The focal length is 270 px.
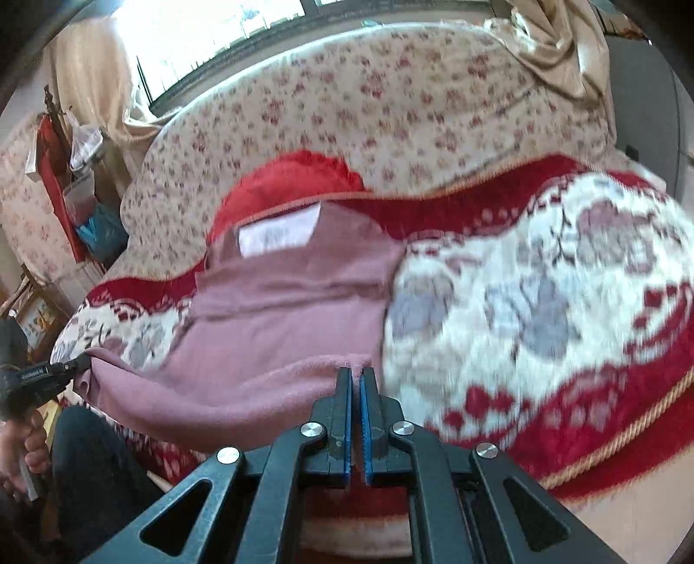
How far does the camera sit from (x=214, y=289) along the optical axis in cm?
46.7

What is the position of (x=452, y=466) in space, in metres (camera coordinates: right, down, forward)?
(0.030, 0.047, 0.065)

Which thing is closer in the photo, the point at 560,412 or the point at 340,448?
the point at 340,448

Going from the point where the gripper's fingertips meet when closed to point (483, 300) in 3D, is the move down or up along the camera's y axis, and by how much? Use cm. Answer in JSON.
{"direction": "up", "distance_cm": 4.5}

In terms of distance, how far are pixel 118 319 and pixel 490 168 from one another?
0.99 m

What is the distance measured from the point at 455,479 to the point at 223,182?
0.78 meters

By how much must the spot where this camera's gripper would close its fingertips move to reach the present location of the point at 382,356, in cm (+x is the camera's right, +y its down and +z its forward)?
(3.6, 1.7, 15.9)

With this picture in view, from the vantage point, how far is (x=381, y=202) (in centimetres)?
48.2

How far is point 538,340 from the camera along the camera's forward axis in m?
0.24

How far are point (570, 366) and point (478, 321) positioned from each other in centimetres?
12.6

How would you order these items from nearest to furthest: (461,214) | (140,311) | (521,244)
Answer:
(521,244) < (461,214) < (140,311)

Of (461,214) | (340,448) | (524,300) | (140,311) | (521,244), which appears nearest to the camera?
(340,448)

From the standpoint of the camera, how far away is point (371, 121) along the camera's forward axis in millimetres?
511

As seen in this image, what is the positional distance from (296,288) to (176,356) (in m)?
0.23

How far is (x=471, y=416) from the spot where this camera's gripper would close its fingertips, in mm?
160

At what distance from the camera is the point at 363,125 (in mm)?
518

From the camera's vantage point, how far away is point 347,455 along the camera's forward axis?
0.07 meters

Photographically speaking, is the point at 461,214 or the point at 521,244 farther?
the point at 461,214

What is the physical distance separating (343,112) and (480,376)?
0.60 metres

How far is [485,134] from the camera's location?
0.45 metres

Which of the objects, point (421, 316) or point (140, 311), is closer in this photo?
point (421, 316)

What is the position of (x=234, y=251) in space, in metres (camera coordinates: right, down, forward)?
(-0.219, -0.105, 0.475)

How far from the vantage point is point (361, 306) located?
35.3 cm

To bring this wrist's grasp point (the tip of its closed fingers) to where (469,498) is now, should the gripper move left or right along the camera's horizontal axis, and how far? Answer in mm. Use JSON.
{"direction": "right", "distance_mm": 34}

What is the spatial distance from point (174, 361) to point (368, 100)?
657 millimetres

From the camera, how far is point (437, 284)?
1.164 feet

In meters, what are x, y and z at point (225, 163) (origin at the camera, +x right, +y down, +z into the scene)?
(-0.334, -0.389, 0.602)
